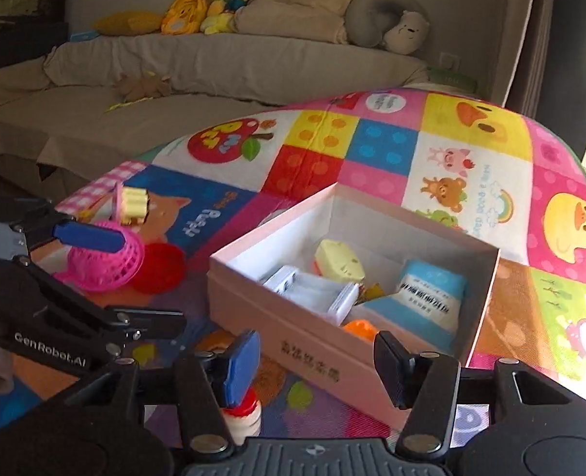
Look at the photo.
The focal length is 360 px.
**7 centimetres: is the spot at [108, 315] farther than that from the camera? Write 1 for yes and 0 for no.**
1

**how far apart the spot at [267, 405] and the blue packet at [430, 295]**
approximately 16.0 centimetres

**Checking: how far is the open cardboard box at [311, 355] from my camera right now?**
approximately 24.3 centimetres

**Quick sanity check: the pale yellow toy at [339, 260] more than 50 centimetres out from the camera? Write 1 for yes and 0 for no.**
0

